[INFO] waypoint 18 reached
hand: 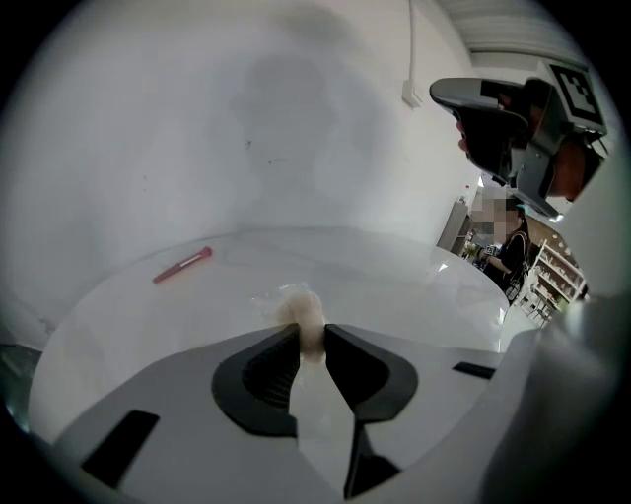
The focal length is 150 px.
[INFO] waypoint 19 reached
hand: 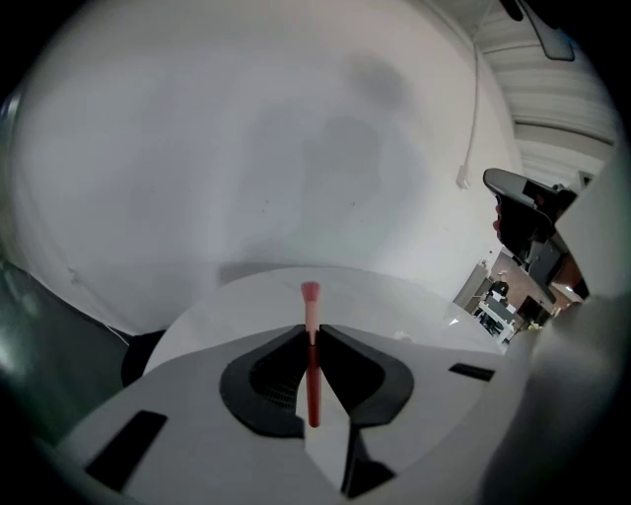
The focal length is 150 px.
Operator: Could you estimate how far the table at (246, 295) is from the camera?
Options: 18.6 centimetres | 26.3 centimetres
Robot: 26.3 centimetres
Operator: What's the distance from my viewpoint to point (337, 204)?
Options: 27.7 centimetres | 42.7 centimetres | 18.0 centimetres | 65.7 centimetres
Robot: 42.7 centimetres
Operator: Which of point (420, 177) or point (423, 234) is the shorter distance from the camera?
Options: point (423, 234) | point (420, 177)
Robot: point (420, 177)
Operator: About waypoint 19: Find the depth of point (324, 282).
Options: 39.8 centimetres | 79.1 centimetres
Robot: 39.8 centimetres
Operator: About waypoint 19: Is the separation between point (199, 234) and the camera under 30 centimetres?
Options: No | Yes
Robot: No
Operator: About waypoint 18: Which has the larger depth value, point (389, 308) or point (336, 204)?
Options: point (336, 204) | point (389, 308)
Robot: point (336, 204)
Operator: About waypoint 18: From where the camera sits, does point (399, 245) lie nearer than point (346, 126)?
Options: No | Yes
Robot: No
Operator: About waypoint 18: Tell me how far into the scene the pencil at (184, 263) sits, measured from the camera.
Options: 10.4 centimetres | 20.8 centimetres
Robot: 20.8 centimetres
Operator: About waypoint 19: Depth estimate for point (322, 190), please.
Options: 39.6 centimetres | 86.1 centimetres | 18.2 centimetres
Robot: 39.6 centimetres
